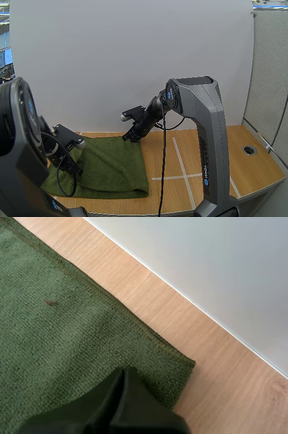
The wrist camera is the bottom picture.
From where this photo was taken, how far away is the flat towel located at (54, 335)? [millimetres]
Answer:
131mm.
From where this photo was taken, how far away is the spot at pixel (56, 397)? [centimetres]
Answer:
12cm.
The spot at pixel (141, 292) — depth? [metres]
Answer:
0.15m.
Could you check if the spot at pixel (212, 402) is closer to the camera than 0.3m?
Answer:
Yep.
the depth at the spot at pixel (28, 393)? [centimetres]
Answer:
12cm.
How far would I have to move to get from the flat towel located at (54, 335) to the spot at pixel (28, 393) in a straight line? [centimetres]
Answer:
4cm.
